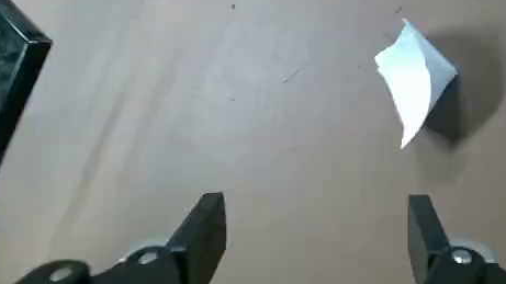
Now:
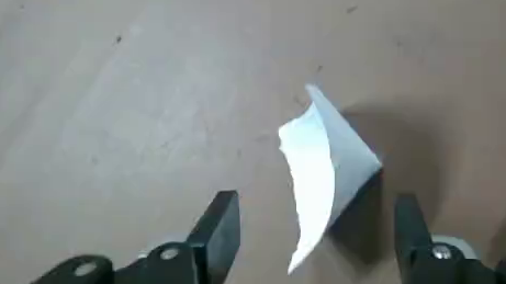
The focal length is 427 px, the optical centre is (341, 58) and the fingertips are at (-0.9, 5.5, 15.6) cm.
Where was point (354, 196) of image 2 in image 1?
[440, 95]
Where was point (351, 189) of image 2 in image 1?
[438, 90]
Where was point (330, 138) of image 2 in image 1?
[425, 56]
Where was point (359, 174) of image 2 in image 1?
[442, 80]
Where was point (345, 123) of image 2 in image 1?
[429, 44]
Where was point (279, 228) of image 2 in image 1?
[385, 126]
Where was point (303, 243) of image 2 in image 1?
[407, 130]
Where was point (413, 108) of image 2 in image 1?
[478, 28]
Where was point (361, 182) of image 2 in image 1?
[444, 85]
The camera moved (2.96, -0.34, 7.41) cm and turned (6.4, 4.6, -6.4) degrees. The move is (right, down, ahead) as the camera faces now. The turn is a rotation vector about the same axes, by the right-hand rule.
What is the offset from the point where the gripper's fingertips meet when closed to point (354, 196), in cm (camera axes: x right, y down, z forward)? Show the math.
Match in image 1: (440, 95)
Lens distortion: small
With the camera's turn undone = (440, 95) rotated by (-6.4, -4.6, 6.4) degrees = (398, 152)
Parallax in x = 398 − 354 = 44 px
Pixels from centre = 398 − 341 = 57 px
Depth = (focal length × move right − pixels from centre × move ahead) ÷ parallax = (427 × 2.96 − 57 × 7.41) ÷ 44 = (1263.92 − 422.37) ÷ 44 = 841.55 ÷ 44 = 19.1 cm
Right of the camera = (x − centre x) × depth ÷ focal length = (354 − 341) × 19.1 ÷ 427 = 0.6 cm
Down from the camera = (y − centre y) × depth ÷ focal length = (196 − 58) × 19.1 ÷ 427 = 6.2 cm
From the fingertips = (right, down, depth) − fingertips = (0.6, 6.2, 19.1) − (-0.9, 5.5, 15.6) = (1.5, 0.7, 3.5) cm
Between the fingers? no
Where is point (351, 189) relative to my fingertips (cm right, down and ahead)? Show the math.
Match in image 1: (438, 90)
Lens distortion: small
With the camera's turn undone = (438, 90) rotated by (-6.4, -4.6, 6.4) degrees = (397, 146)
Parallax in x = 397 − 351 = 46 px
Pixels from centre = 397 − 341 = 56 px
Depth = (focal length × move right − pixels from centre × move ahead) ÷ parallax = (427 × 2.96 − 56 × 7.41) ÷ 46 = (1263.92 − 414.96) ÷ 46 = 848.96 ÷ 46 = 18.5 cm
Right of the camera = (x − centre x) × depth ÷ focal length = (351 − 341) × 18.5 ÷ 427 = 0.4 cm
Down from the camera = (y − centre y) × depth ÷ focal length = (189 − 58) × 18.5 ÷ 427 = 5.7 cm
From the fingertips = (right, down, depth) − fingertips = (0.4, 5.7, 18.5) − (-0.9, 5.5, 15.6) = (1.3, 0.2, 2.9) cm
Between the fingers? no
